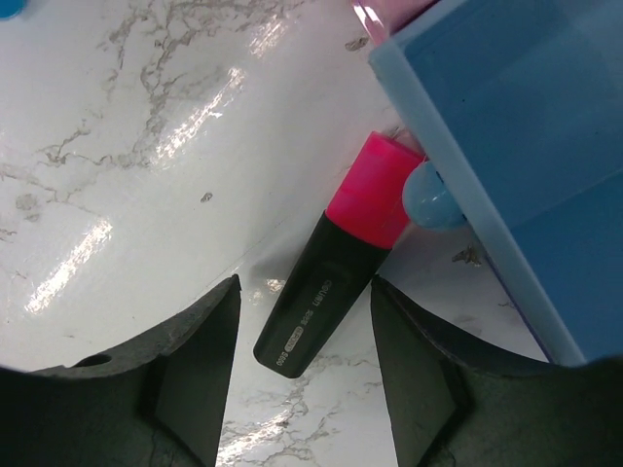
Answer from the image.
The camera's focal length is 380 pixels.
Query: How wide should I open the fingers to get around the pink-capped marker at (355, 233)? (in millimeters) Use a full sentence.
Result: The pink-capped marker at (355, 233) is approximately 26 mm in width.
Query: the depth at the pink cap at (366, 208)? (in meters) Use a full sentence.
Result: The depth of the pink cap at (366, 208) is 0.128 m.
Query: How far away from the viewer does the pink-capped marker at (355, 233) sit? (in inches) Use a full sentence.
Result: The camera sees the pink-capped marker at (355, 233) at a depth of 5.2 in.
